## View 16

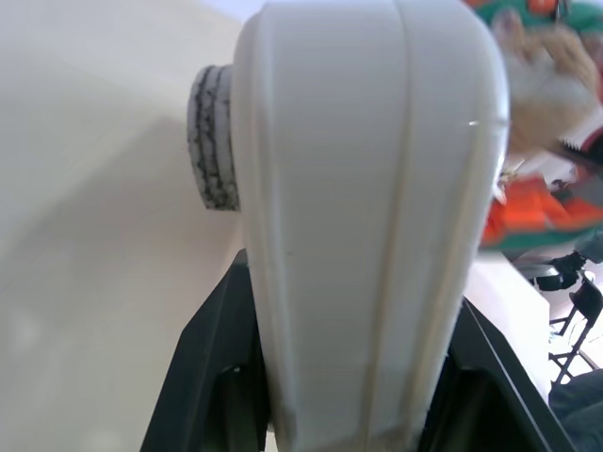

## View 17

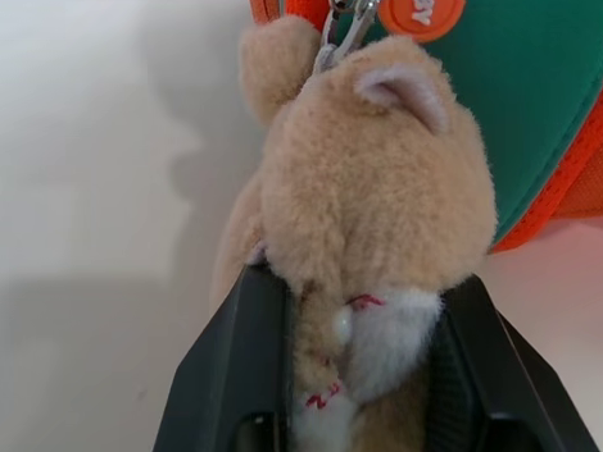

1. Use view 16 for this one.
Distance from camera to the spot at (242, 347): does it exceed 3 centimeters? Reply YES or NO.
YES
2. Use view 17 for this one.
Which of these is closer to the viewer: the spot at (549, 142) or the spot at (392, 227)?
spot at (392, 227)
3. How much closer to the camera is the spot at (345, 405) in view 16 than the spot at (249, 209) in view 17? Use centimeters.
2.5
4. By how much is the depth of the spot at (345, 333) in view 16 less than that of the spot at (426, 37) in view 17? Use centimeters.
3.3
